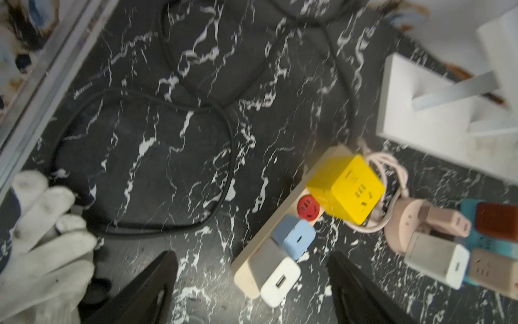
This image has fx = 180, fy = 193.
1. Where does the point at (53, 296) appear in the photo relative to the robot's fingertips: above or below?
below
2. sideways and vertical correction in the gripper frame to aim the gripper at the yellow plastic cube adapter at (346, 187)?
right by 0.108 m; down by 0.034 m
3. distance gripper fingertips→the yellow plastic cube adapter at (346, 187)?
0.159 m
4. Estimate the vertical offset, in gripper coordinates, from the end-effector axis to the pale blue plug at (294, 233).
down by 0.081 m
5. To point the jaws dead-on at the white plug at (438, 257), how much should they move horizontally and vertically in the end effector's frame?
right by 0.268 m; down by 0.150 m
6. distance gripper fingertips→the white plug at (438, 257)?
0.327 m
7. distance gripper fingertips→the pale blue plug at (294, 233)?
0.130 m
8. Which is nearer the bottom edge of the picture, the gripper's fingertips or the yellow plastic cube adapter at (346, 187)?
the gripper's fingertips
